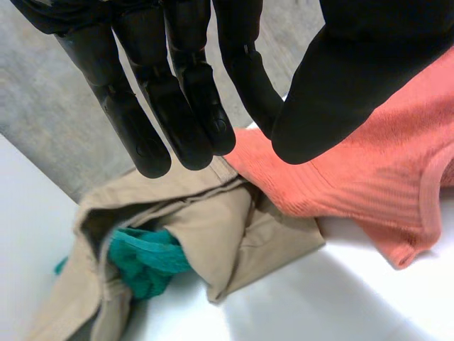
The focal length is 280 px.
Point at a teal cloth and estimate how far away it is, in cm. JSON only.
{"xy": [147, 257], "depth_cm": 23.2}
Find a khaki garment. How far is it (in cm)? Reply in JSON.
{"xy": [234, 236], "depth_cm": 26.1}
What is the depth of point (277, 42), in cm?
64.1
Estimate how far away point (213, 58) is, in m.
0.61
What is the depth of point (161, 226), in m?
0.27
